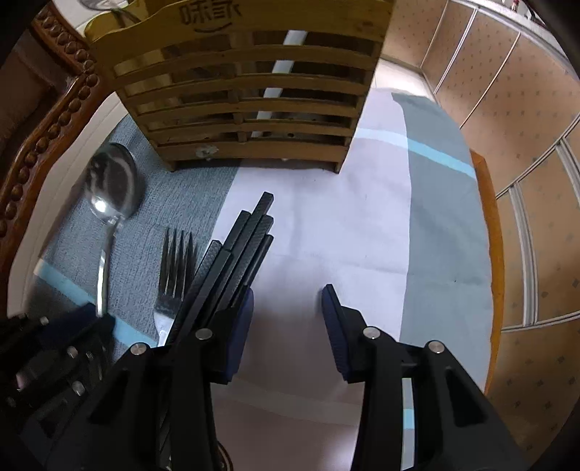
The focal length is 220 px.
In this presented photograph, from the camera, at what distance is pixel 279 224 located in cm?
12.8

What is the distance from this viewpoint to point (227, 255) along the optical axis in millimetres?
115

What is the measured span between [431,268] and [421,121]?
0.453ft

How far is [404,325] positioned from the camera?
0.107 metres

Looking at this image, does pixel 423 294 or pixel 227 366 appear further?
pixel 423 294

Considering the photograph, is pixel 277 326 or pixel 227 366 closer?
pixel 227 366

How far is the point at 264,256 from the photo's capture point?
11.9 centimetres

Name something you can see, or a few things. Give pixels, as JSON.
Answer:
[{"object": "wooden slatted utensil holder", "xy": [250, 90]}]

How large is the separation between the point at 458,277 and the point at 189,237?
6.78 inches

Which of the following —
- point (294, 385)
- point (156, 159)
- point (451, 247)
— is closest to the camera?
point (294, 385)

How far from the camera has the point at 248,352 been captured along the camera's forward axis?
0.338 ft

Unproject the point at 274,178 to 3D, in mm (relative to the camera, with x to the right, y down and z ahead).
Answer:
(-8, -37, 138)

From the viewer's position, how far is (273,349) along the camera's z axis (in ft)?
0.341

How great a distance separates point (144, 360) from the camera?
56 millimetres

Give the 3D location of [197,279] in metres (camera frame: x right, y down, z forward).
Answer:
(-0.047, 0.022, 0.110)

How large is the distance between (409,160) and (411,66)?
159.9 cm

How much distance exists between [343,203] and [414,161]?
0.072 m

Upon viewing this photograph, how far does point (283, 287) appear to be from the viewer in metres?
0.116
